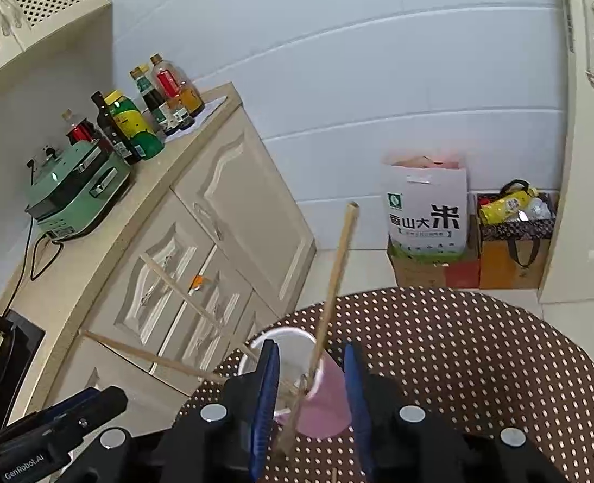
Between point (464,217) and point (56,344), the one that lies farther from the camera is point (464,217).
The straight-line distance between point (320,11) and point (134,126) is 57.5 cm.
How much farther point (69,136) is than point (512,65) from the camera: 26.3 cm.
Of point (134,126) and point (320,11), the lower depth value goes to point (320,11).
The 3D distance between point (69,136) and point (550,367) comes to 127.3 cm.
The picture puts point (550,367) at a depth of 24.1 cm.
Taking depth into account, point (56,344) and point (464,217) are 101.1 cm apart.
